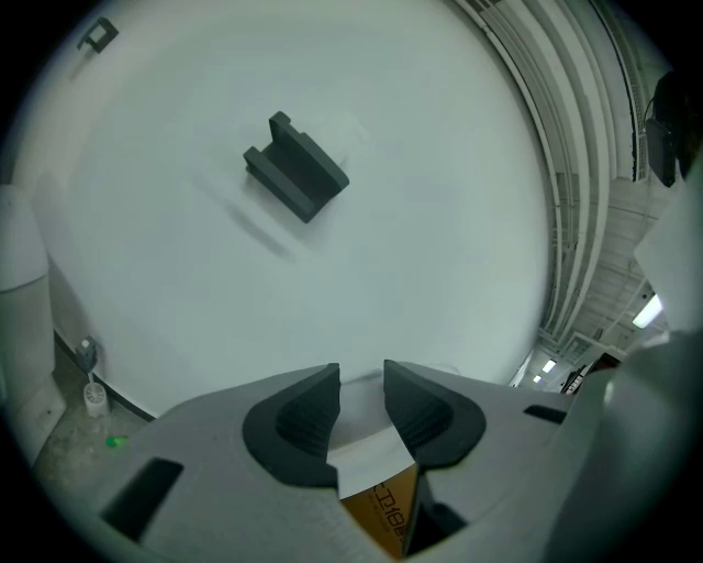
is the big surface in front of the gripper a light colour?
yes, it's whitish
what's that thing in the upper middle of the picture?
it's a dark grey, channel-shaped part with a groove running along it.
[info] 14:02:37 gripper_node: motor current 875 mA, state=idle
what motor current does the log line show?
875 mA
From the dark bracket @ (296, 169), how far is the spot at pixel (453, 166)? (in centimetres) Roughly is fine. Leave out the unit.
46
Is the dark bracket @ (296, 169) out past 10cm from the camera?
Yes
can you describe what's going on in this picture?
a fisheye view looks past a gripper with black fingertips onto a wide, pale surface. a dark grooved part sits in the upper middle, with a smaller dark piece near the top left edge. parts of an indoor space with ceiling lights show on the right, and some floor shows at the lower left.
